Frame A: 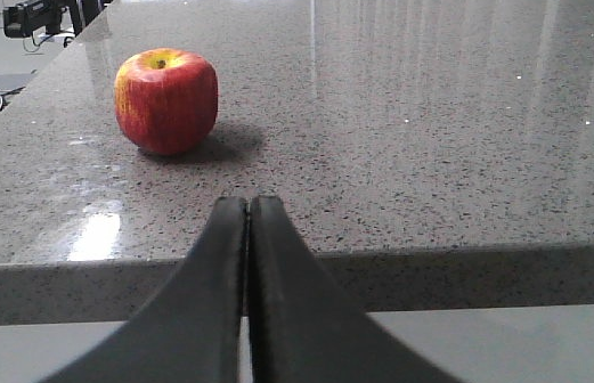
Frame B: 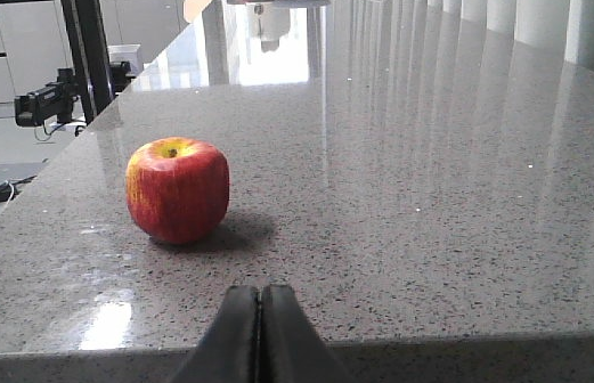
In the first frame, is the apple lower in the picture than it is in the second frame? No.
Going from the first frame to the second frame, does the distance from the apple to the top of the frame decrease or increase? Increase.
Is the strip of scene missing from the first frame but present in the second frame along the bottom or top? Top.
